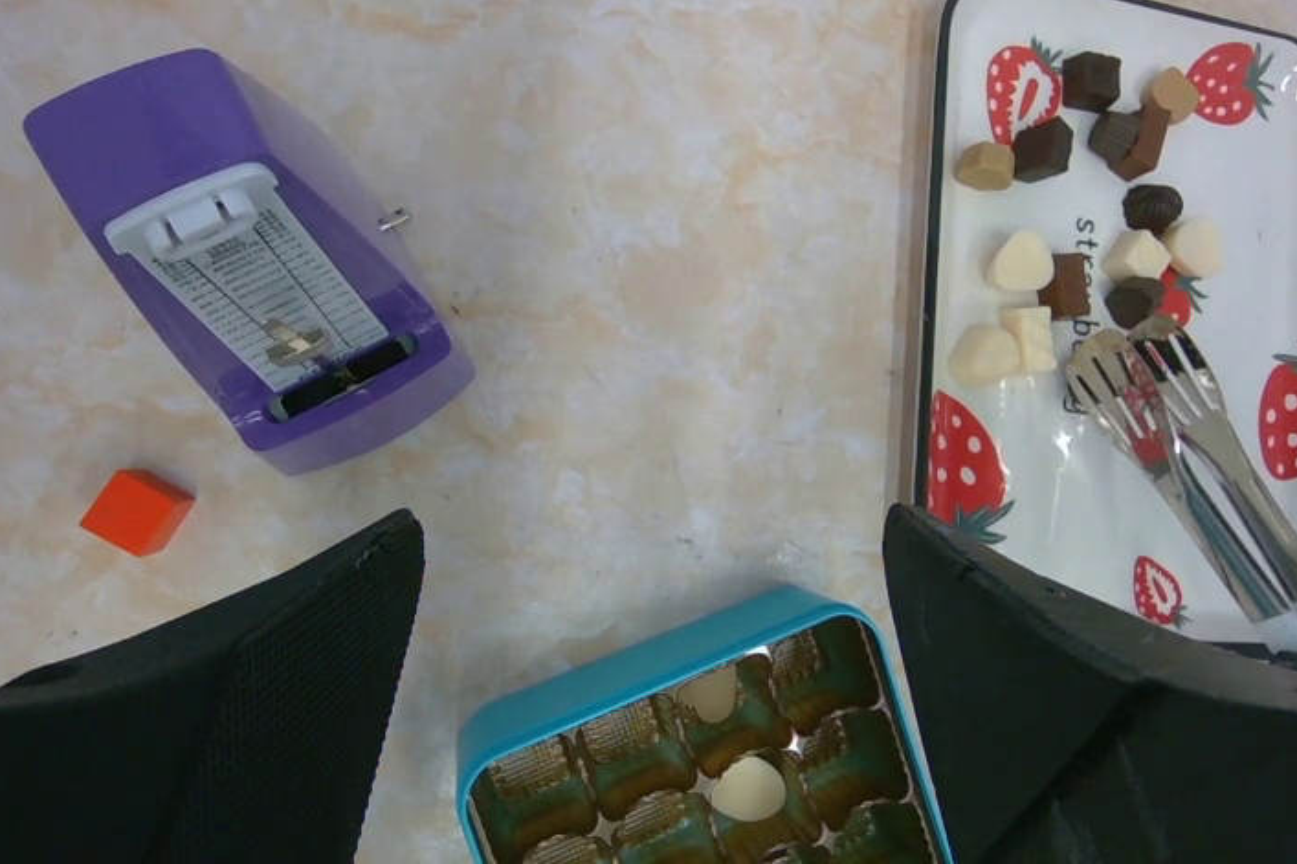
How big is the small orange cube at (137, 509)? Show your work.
Actual span ~ 2.8 cm
Edge pixels: (118, 545), (156, 478)
Span in pixels = sqrt((156 - 118)**2 + (545 - 478)**2) = 77 px
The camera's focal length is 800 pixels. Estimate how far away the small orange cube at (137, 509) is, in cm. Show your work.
Distance from the camera = focal length * actual span / span in pixels = 800 * 2.8 / 77 = 29.1 cm
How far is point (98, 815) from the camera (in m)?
0.06
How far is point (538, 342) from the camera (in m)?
0.36
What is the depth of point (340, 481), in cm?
33.9
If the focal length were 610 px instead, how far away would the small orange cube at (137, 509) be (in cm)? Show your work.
Distance from the camera = focal length * actual span / span in pixels = 610 * 2.8 / 77 = 22.2 cm
